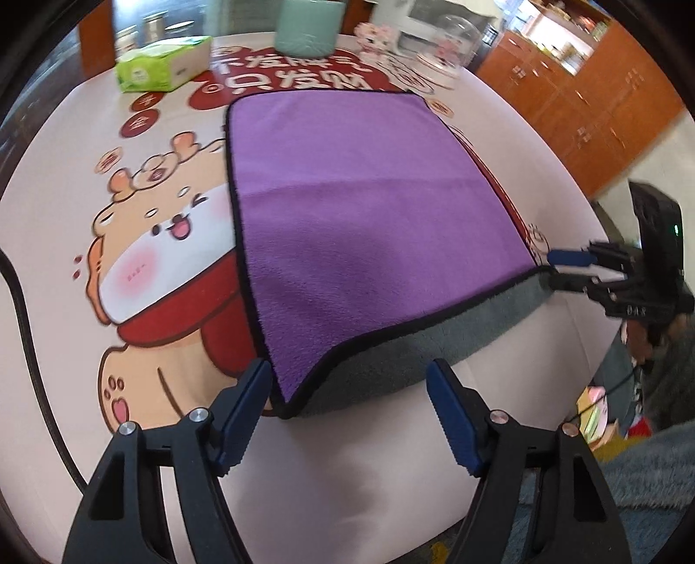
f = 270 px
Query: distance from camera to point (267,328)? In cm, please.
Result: about 15.5 cm
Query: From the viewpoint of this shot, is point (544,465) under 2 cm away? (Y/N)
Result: N
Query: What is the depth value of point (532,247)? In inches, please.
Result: about 10.4 in
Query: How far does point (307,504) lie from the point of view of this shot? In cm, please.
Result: about 12.4 cm
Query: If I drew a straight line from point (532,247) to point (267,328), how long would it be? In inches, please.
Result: about 12.0 in
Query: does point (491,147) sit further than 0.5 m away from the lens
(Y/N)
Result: N
